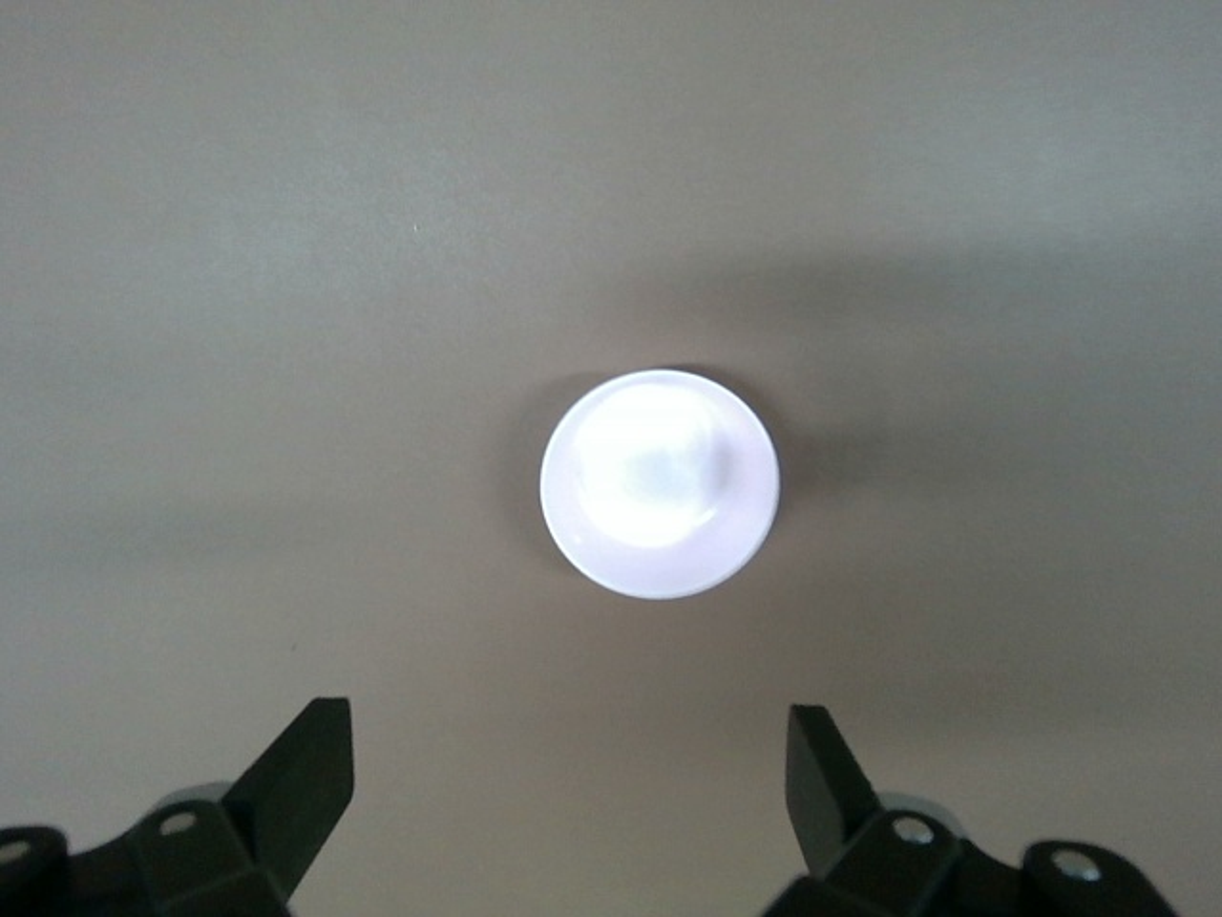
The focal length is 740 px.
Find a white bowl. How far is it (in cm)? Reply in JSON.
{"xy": [659, 482], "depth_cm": 41.0}
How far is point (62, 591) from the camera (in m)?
0.427
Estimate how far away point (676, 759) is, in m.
0.454
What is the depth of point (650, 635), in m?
0.435
